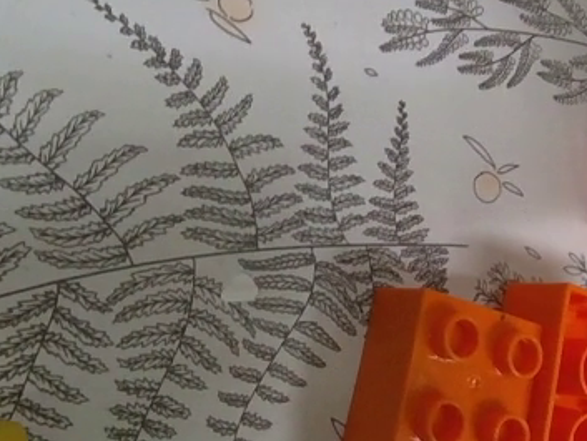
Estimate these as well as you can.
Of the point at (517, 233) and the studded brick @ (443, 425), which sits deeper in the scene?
the point at (517, 233)
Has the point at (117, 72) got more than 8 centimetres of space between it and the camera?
yes
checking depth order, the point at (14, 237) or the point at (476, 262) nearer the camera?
the point at (14, 237)
